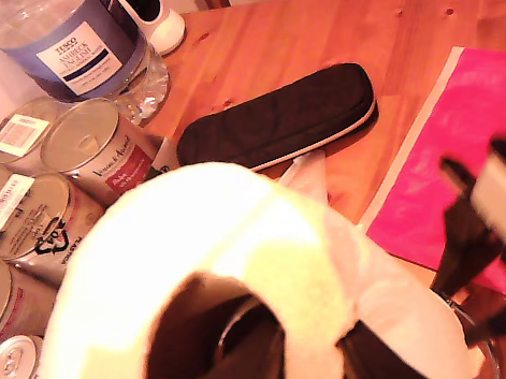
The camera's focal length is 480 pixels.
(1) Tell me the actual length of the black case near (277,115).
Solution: Estimated 23.4 centimeters.
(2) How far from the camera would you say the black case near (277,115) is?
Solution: Somewhere near 54.7 centimeters.
